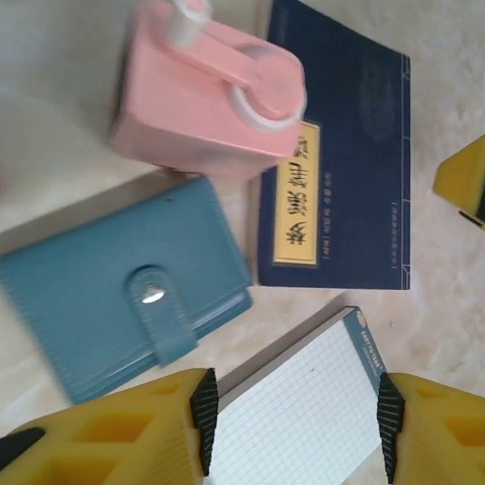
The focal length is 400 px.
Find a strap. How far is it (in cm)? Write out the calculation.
Location: (162, 312)
Edge pixels: (142, 269), (180, 356)
Size in pixels = sqrt((180 - 142)^2 + (356 - 269)^2) = 95 px
Actual size: about 4.8 cm
Distance from the camera = focal length * actual size / size in pixels = 400 * 4.8 / 95 = 20.2 cm
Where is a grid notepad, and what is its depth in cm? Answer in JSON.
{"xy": [303, 426], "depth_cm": 24.3}
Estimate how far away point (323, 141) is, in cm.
26.4
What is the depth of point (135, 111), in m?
0.151
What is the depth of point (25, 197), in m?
0.185
